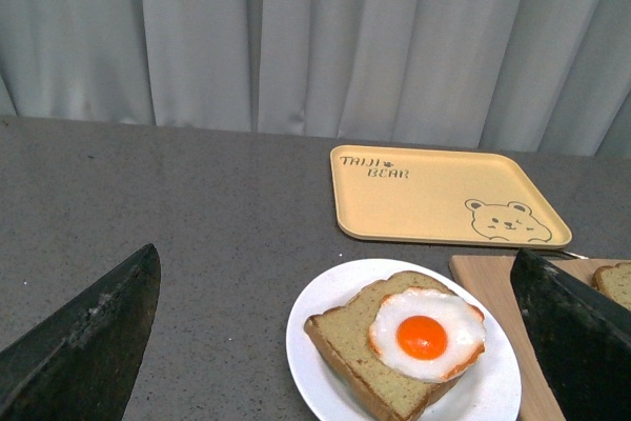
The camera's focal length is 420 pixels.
For alignment with the plate near (485, 400), how should the TCP move across and up or down in its own frame? No need to be exact.
Right by 0.15 m; down by 0.25 m.
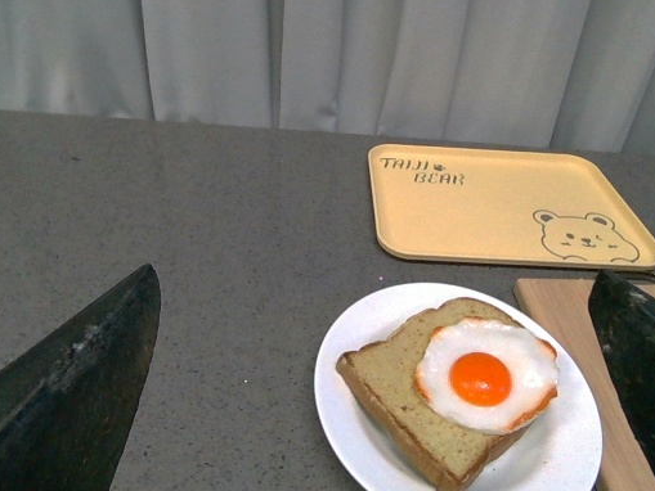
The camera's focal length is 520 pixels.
For alignment with the plate near (557, 455), how should the TCP move across and up or down in its own frame? No need to be exact.
Right by 0.15 m; down by 0.25 m.
